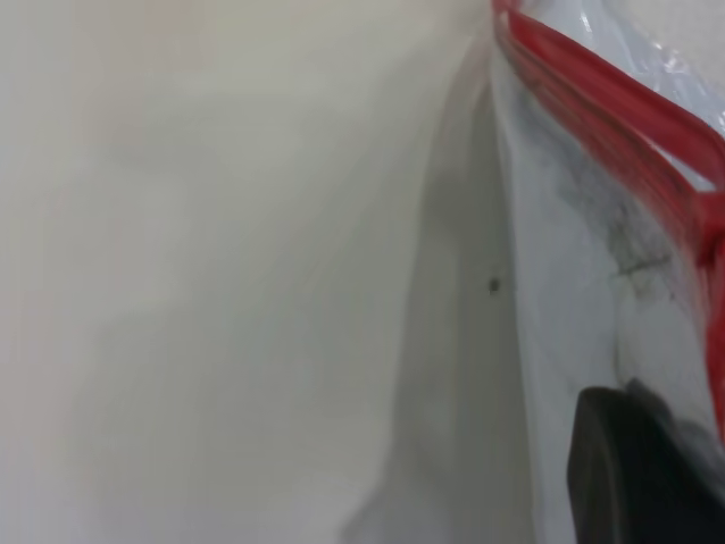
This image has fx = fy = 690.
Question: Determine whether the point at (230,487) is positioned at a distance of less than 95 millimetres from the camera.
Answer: No.

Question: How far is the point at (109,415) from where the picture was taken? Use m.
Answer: Approximately 0.246 metres.

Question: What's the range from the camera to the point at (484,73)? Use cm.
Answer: Approximately 33.0 centimetres.

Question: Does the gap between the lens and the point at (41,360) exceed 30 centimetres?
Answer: No.

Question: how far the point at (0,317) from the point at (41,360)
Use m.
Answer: Approximately 0.023 metres.

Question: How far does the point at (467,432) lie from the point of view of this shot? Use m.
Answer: Approximately 0.256 metres.

